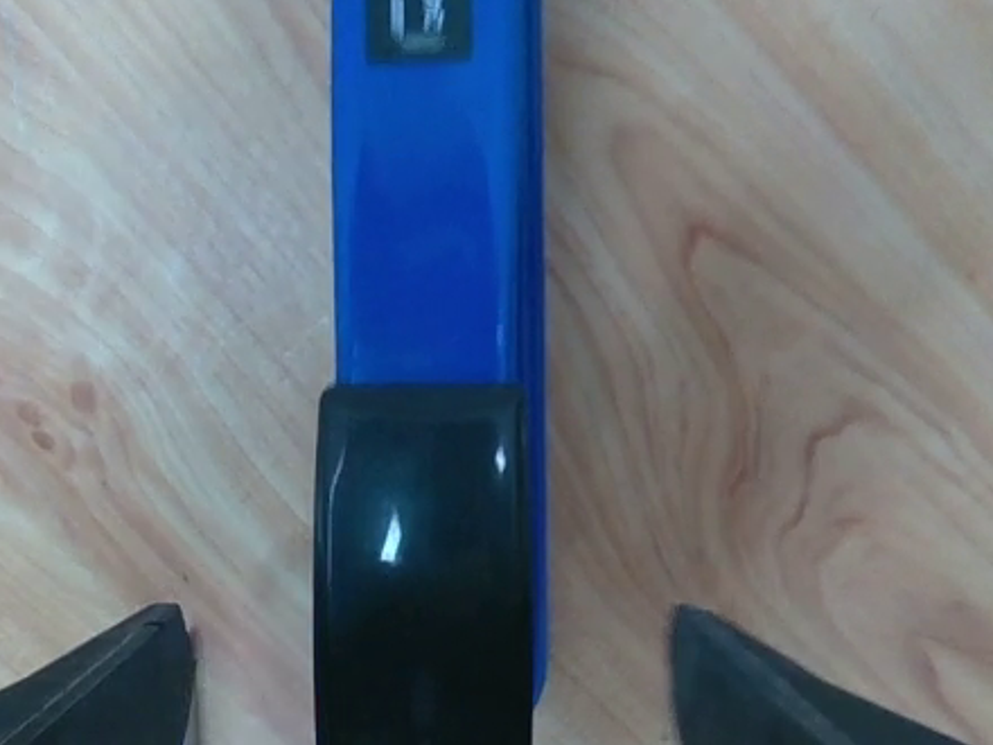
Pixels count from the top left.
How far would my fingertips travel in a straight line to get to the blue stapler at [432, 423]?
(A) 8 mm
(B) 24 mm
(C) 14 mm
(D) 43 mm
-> D
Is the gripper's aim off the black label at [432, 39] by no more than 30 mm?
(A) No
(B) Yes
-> A
